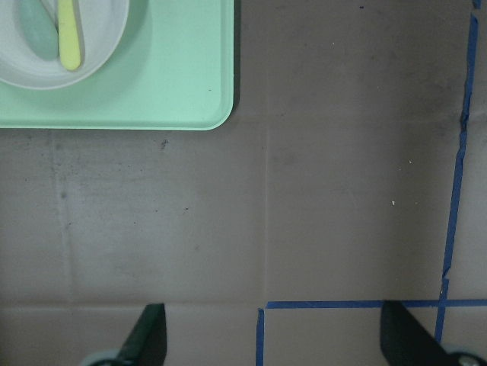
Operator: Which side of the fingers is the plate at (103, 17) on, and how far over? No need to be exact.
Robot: Something like 17 centimetres left.
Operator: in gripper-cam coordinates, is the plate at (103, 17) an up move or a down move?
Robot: Up, as the camera sees it.
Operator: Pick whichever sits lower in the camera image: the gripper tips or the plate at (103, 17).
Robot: In the camera image, the gripper tips appear lower than the plate at (103, 17).
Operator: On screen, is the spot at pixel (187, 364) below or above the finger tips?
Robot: In the photo, the spot at pixel (187, 364) is below the finger tips.
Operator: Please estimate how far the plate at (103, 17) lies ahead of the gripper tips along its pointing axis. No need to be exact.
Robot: Approx. 25 centimetres.
